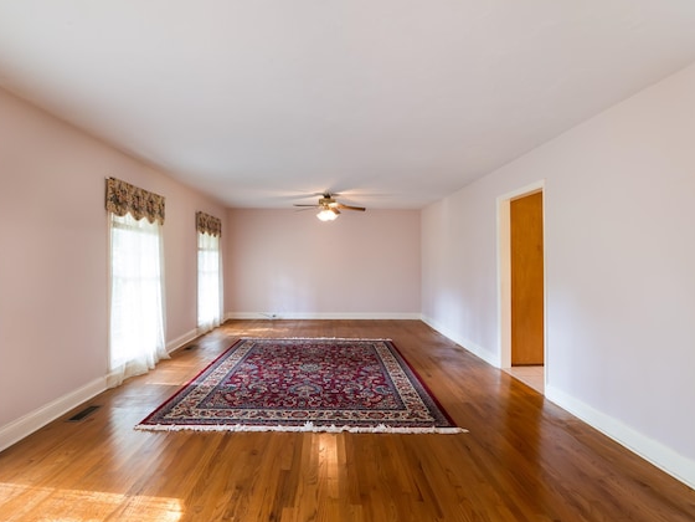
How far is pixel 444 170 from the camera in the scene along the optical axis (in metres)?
4.56

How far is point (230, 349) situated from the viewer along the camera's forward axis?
5.12m

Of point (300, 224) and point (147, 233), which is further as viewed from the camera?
point (300, 224)

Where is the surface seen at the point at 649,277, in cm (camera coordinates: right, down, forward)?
(206, 11, 240)

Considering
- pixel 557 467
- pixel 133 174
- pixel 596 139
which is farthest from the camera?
pixel 133 174

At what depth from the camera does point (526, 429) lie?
2806 mm

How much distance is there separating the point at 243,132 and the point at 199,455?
261cm

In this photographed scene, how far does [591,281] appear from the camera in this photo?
2.93 meters

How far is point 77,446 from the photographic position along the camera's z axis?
97.0 inches

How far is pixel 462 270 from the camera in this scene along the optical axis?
5658mm

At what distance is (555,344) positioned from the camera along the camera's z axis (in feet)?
11.1

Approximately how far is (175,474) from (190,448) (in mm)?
305

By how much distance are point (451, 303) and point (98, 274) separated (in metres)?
5.17

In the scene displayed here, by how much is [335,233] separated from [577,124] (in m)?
5.55

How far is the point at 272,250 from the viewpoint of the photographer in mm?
7978

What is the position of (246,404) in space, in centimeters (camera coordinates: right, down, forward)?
(-93, 131, 319)

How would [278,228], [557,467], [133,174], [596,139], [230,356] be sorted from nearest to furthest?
[557,467] → [596,139] → [133,174] → [230,356] → [278,228]

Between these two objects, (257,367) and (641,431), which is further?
(257,367)

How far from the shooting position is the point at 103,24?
1.68 m

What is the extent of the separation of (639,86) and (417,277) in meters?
6.03

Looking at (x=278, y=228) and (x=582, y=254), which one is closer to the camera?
(x=582, y=254)

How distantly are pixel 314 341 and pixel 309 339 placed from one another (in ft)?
0.44

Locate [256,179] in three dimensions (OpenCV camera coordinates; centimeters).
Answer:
(-132, -118, 497)
